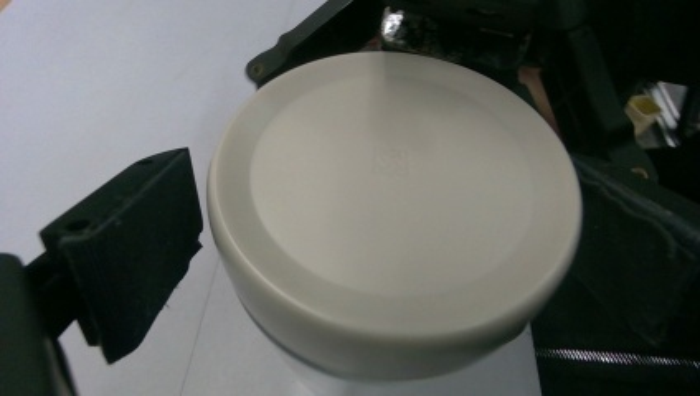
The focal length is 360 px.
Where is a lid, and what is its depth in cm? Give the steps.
Position in the image: (395, 200)
Endpoints: (210, 194), (578, 194)
Apparent size = 578 − 210 = 368 px
Physical size ≈ 7.6 cm
Distance = focal length × physical size ÷ apparent size = 360 × 7.6 ÷ 368 = 7.4 cm
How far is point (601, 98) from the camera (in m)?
0.111
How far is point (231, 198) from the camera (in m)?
0.074
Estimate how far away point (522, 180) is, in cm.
7.6
